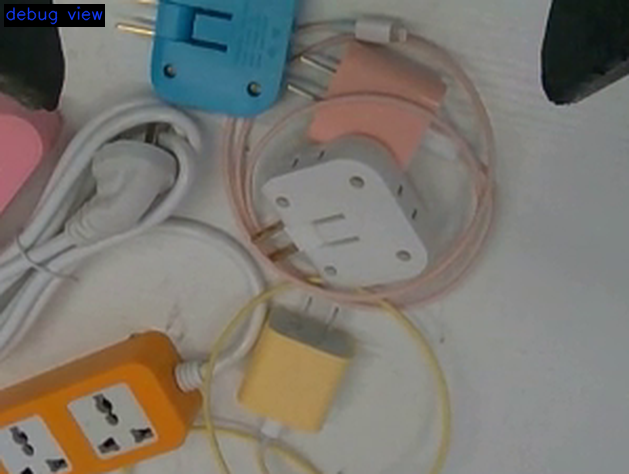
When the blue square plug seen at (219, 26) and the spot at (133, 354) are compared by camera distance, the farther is the spot at (133, 354).
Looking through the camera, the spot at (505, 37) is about 33.0cm away.
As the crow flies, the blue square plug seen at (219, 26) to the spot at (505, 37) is 11.3cm.
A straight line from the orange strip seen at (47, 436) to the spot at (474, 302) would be 20.9cm long.
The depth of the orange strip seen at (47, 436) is 38.3cm.
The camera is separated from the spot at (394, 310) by 36.9cm.
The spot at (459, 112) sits 34.2cm from the camera.
